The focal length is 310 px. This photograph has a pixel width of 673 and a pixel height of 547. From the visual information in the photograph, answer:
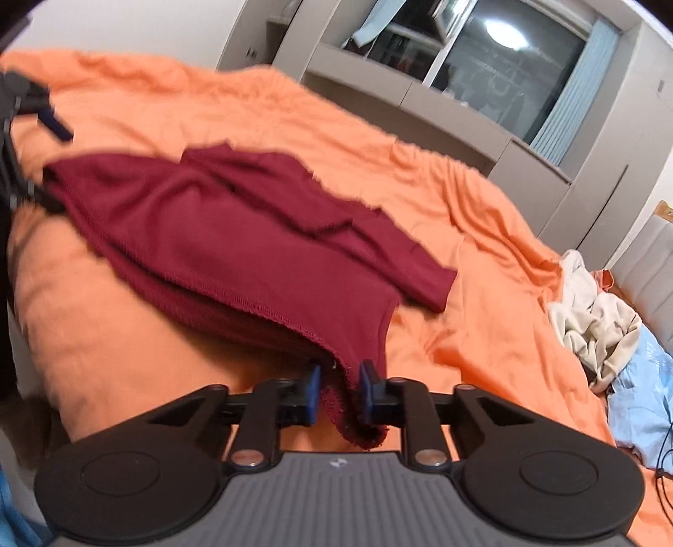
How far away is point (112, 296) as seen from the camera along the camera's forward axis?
15.2 centimetres

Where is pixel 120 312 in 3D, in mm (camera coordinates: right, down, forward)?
(-128, 11, 149)

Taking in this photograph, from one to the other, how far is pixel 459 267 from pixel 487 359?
21.3 cm

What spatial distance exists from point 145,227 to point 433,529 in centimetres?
23.3

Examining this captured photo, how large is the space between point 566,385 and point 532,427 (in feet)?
1.56

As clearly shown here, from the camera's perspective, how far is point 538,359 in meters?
0.42

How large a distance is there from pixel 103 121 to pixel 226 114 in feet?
1.87

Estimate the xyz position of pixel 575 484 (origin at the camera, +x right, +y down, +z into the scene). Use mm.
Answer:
(45, 36, 38)

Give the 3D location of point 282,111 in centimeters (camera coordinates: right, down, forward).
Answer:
(-23.4, -73.8, 109.7)

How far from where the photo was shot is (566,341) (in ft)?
1.71

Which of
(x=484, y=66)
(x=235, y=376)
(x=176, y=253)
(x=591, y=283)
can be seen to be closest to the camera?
(x=235, y=376)

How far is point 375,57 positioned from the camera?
2.04m

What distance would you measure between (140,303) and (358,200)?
20.41 inches

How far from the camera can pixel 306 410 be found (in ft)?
0.29

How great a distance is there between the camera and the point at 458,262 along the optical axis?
56.6cm

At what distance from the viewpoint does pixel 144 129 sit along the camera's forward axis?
1.670ft

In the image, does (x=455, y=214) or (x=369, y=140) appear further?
(x=369, y=140)

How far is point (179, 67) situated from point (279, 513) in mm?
1235

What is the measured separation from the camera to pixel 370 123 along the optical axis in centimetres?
190.6

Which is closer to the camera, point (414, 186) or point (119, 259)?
point (119, 259)

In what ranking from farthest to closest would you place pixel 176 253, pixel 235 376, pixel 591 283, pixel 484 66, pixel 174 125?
pixel 484 66 → pixel 591 283 → pixel 174 125 → pixel 176 253 → pixel 235 376

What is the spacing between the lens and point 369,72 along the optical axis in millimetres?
1584

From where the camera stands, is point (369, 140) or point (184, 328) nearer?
point (184, 328)
